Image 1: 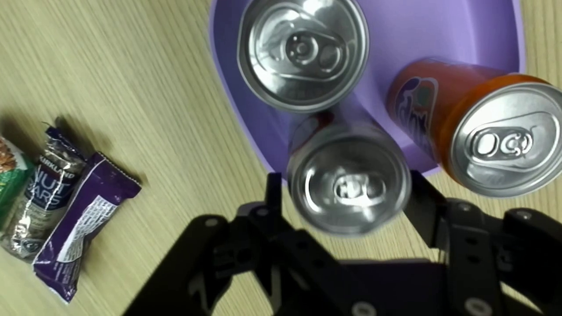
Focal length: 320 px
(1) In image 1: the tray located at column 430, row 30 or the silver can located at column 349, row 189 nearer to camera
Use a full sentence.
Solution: Comparing the tray located at column 430, row 30 with the silver can located at column 349, row 189, the nearer to the camera is the silver can.
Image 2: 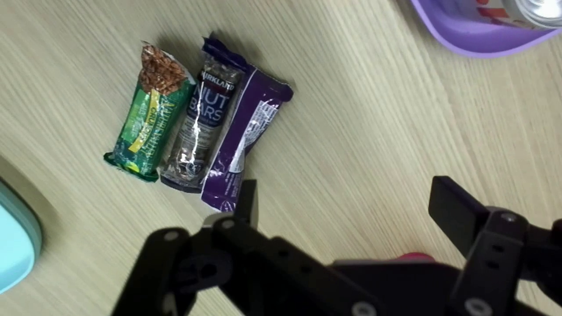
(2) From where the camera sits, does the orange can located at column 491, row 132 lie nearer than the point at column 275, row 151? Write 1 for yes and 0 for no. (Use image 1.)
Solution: 1
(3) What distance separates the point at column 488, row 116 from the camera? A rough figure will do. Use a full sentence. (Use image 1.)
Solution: The point at column 488, row 116 lies at roughly 14 centimetres from the camera.
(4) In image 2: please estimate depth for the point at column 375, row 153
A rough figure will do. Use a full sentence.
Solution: The range from the camera to the point at column 375, row 153 is 31 centimetres.
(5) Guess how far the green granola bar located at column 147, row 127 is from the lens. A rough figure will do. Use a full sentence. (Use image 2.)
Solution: From the lens, the green granola bar located at column 147, row 127 is about 28 centimetres away.
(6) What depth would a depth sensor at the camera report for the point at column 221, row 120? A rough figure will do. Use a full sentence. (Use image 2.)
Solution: The camera sees the point at column 221, row 120 at a depth of 28 centimetres.
